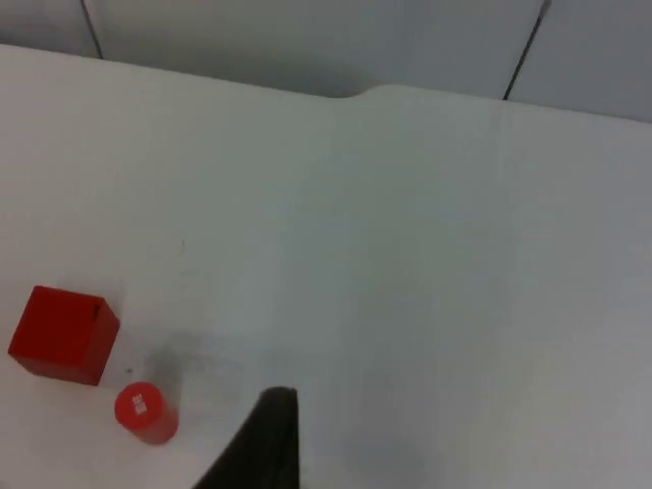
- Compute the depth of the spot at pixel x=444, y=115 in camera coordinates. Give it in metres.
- 0.575 metres
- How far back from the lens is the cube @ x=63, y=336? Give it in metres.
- 0.410 metres
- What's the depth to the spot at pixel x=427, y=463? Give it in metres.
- 0.431 metres
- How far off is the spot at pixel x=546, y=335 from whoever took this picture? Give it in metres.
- 0.479 metres
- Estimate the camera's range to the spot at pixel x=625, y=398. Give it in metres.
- 0.460 metres
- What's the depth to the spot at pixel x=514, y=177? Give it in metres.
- 0.546 metres
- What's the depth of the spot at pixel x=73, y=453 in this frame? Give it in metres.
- 0.422 metres
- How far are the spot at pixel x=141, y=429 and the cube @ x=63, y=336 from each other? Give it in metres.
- 0.085 metres
